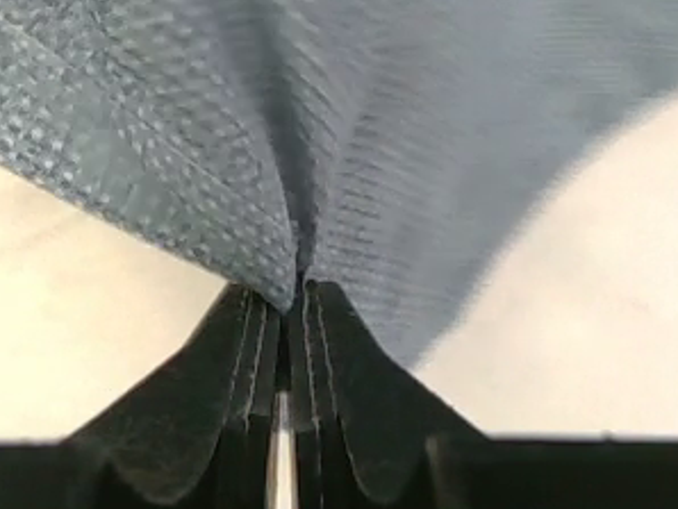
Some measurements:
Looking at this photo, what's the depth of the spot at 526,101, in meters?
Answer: 0.254 meters
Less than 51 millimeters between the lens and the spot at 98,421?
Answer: no
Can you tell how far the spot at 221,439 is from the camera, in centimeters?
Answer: 8.1 centimeters
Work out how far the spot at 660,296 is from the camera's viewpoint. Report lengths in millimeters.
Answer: 314 millimeters
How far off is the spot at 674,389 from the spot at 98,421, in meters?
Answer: 0.291 meters
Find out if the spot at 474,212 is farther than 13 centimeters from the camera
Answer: yes
